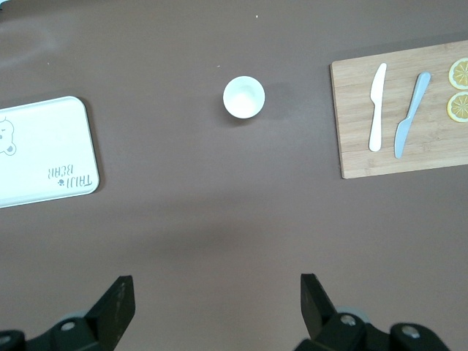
Tell me how to nudge the arm so it's aiming right at the cup. Give it in inches.
Right 1.3 in, then up 6.9 in.

How far should the end effector advance along its axis to be level with the cup? Give it in inches.
16.1 in.

